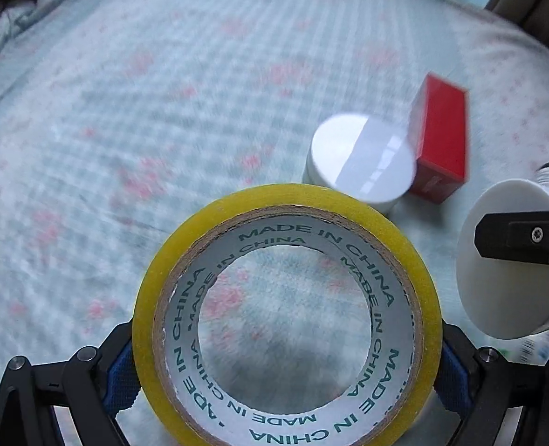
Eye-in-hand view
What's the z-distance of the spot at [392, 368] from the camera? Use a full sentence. The spot at [392, 368] has a depth from the camera of 9 cm.
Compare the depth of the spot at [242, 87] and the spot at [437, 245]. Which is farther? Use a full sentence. In terms of distance to the camera, between the spot at [242, 87] and the spot at [437, 245] the larger belongs to the spot at [242, 87].
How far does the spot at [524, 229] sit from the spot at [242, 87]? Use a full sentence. The estimated distance from the spot at [524, 229] to the spot at [242, 87] is 24 cm.
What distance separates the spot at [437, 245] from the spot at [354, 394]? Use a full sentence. As the crow flies, the spot at [437, 245] to the spot at [354, 394] is 13 cm.
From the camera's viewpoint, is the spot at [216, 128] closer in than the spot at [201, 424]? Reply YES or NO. NO
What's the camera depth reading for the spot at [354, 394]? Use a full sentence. The spot at [354, 394] has a depth from the camera of 10 cm.
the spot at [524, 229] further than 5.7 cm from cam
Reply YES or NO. YES
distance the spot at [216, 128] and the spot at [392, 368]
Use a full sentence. The Euclidean distance from the spot at [216, 128] to the spot at [392, 368] measures 20 cm.
